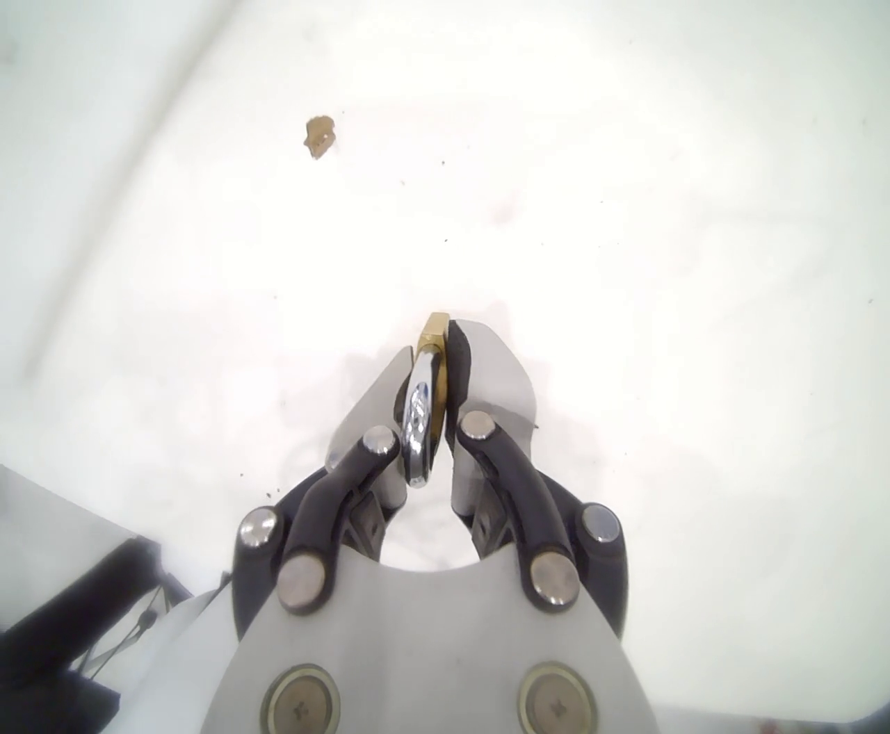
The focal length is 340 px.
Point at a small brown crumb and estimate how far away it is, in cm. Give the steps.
Location: (320, 128)
Endpoints: (319, 117), (319, 157)
Size in the image = 157 - 117 = 40 px
Physical size ≈ 1.4 cm
Distance = focal length * physical size / size in the image = 340 * 1.4 / 40 = 11.9 cm
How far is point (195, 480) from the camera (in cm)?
17.6
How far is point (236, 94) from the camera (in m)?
0.120
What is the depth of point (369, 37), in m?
0.112
